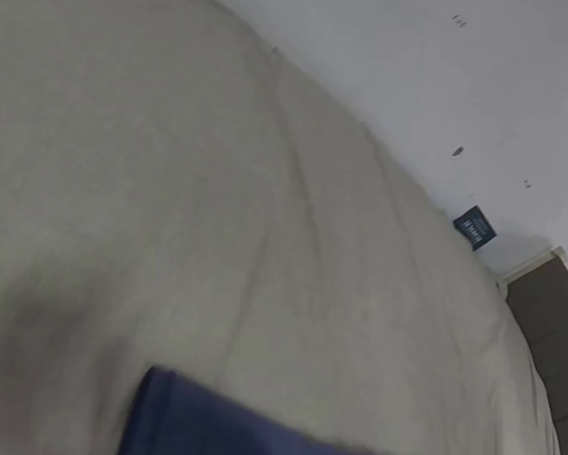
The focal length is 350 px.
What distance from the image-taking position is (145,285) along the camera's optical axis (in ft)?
0.624

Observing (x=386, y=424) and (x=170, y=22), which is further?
(x=170, y=22)

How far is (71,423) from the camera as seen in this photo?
0.117 m

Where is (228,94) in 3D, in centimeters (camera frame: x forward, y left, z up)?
(43.3, 6.7, 17.3)

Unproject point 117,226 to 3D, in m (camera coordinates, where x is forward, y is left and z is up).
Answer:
(0.202, 0.101, 0.004)

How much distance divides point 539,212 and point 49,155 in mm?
1525

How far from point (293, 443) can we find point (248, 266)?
131mm

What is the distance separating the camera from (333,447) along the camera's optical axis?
0.693 feet

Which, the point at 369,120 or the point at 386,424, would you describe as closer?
the point at 386,424

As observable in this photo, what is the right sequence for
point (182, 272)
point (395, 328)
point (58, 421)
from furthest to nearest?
point (395, 328) > point (182, 272) > point (58, 421)

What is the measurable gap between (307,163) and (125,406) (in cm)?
37.3

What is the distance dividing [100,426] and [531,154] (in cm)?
141.4

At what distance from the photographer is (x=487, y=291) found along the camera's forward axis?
96.7 cm

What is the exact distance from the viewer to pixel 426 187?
48.19 inches

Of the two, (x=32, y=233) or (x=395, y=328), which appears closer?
(x=32, y=233)

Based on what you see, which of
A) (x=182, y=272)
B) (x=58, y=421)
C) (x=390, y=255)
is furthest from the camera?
(x=390, y=255)

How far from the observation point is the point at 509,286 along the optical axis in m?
1.245

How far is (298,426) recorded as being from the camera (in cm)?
20.1

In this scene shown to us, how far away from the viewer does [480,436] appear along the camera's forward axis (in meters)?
0.413

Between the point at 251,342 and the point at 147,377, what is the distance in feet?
0.261

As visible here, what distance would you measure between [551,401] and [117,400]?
3.943 ft

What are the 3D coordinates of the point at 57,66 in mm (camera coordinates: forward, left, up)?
(256, 192, 158)

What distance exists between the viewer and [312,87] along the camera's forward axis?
2.720 ft
